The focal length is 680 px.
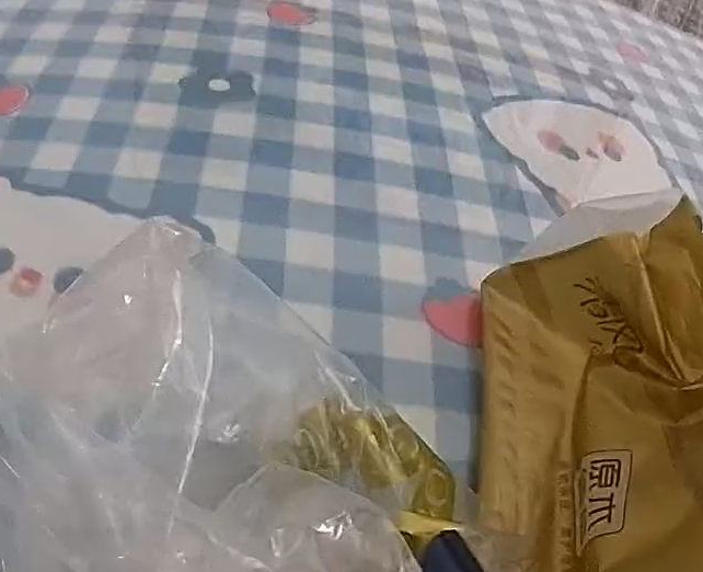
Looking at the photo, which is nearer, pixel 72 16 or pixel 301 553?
pixel 301 553

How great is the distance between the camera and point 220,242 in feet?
0.678

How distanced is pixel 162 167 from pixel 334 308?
80 millimetres

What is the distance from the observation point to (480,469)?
0.175 metres

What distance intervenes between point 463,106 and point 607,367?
0.155 meters

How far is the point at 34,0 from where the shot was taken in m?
0.289

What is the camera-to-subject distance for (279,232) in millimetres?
214

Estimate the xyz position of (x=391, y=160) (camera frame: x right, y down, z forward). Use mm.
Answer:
(16, -47, 252)

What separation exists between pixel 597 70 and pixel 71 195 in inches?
11.53

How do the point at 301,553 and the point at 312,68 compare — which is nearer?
the point at 301,553

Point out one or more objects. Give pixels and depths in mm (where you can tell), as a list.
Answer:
- gold foil bag [641, 455]: 144 mm
- crumpled clear plastic bag [170, 542]
- checked table [104, 49]: 266 mm

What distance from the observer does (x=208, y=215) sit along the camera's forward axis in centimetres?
21.3

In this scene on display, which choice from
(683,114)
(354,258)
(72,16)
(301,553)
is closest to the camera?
(301,553)

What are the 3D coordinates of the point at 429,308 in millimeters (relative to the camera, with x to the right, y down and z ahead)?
(24, 7, 209)

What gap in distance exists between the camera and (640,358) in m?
0.163

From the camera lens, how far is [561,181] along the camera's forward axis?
272 millimetres

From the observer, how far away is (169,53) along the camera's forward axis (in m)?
0.272

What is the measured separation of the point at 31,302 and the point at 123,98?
0.104 metres
